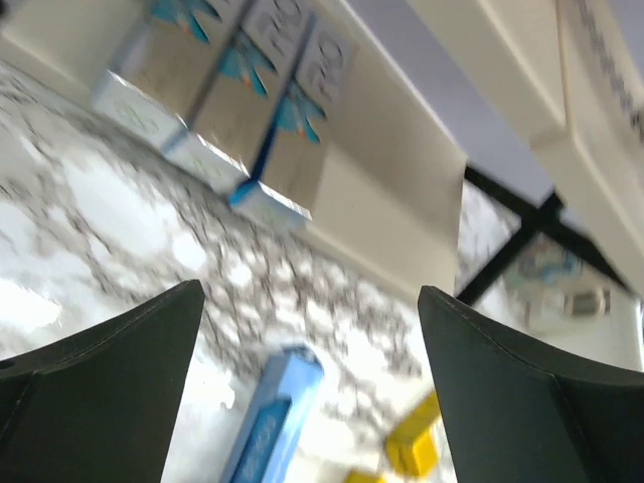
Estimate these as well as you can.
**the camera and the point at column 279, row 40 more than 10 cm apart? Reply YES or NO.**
YES

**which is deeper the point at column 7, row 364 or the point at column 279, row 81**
point at column 279, row 81

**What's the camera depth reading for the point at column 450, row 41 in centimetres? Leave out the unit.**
16.0

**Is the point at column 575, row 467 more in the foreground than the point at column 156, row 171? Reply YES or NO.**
YES

